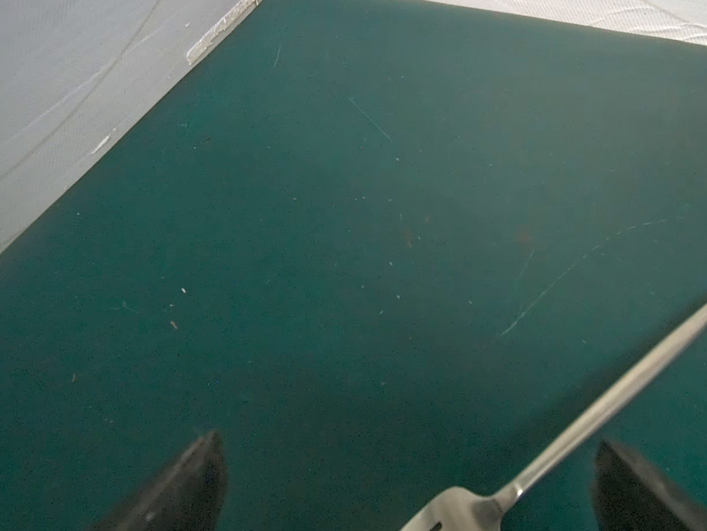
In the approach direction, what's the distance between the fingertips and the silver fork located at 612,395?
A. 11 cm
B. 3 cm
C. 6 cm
C.

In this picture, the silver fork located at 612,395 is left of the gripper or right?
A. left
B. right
B.

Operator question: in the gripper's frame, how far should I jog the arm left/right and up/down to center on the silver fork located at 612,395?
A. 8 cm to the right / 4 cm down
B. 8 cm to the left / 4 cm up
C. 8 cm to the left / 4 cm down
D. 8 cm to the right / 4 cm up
A.

